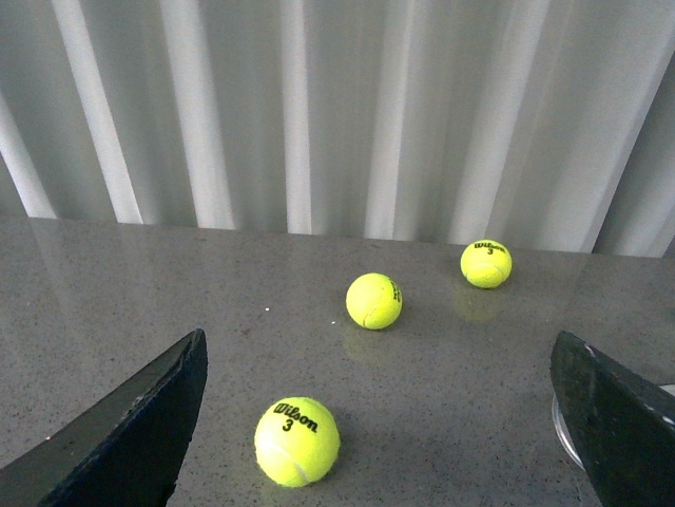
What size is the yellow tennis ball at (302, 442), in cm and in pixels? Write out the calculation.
True span ≈ 6.8 cm
Endpoints: (254, 442), (339, 442)
Apparent span = 339 - 254 = 85 px
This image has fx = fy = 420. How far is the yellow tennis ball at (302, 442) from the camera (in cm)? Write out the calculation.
Depth = focal length * true span / apparent span = 420 * 6.8 / 85 = 33.6 cm
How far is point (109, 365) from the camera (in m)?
0.445
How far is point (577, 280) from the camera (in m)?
0.638
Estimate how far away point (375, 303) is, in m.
0.483
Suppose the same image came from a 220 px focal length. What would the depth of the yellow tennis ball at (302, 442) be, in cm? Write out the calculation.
Depth = focal length * true span / apparent span = 220 * 6.8 / 85 = 17.6 cm
